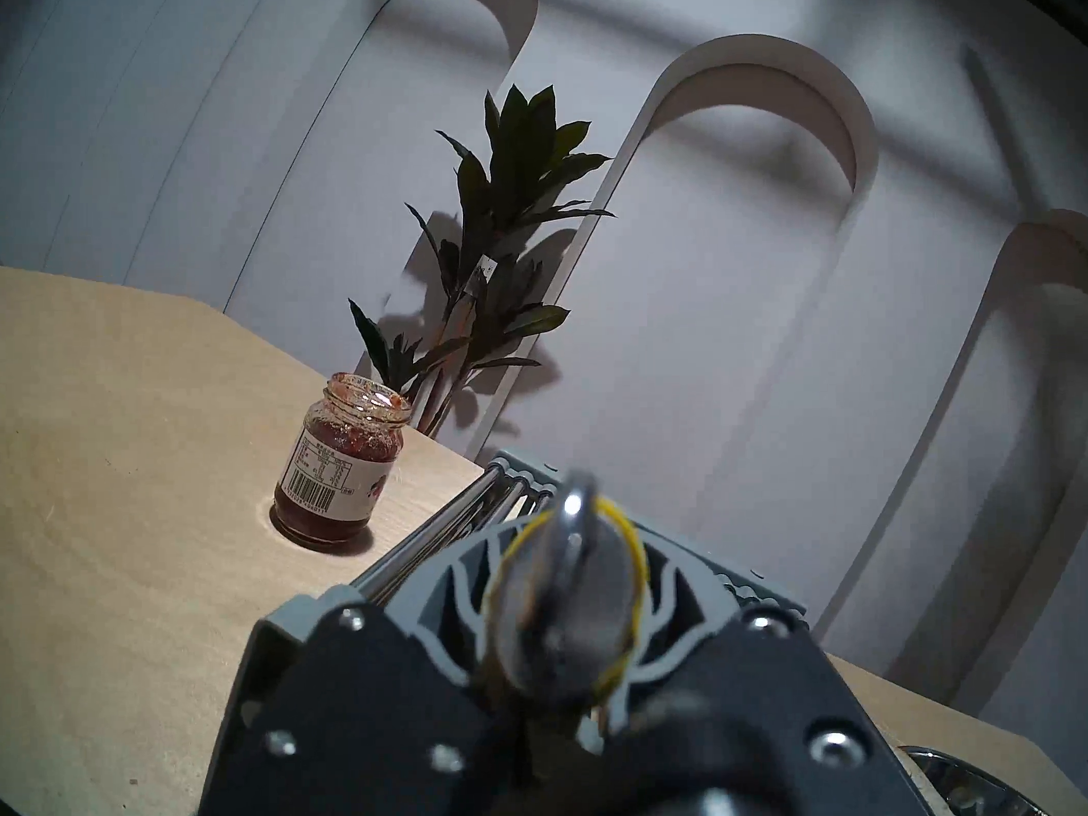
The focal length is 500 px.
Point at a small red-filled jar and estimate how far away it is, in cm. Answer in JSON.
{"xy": [350, 442], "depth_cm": 26.6}
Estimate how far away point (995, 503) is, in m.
1.633
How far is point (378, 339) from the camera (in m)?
1.489
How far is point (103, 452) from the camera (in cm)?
23.7
